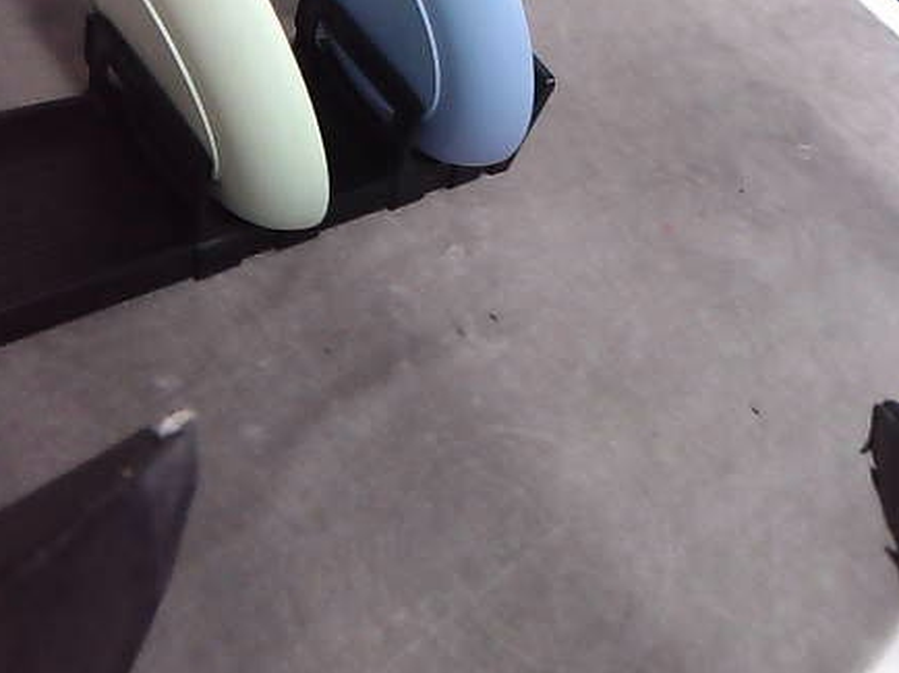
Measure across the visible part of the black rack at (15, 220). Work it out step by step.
Real size: about 12.5 cm
Edge pixels: (110, 24), (200, 277)
Size in pixels = sqrt((200 - 110)^2 + (277 - 24)^2) = 269 px
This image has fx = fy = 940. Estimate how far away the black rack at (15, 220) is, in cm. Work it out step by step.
Distance from the camera = focal length * real size / size in pixels = 940 * 12.5 / 269 = 43.7 cm
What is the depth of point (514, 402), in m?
0.483
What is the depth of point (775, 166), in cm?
72.4
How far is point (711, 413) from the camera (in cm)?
53.4
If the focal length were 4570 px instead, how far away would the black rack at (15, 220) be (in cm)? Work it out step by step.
Distance from the camera = focal length * real size / size in pixels = 4570 * 12.5 / 269 = 212.4 cm
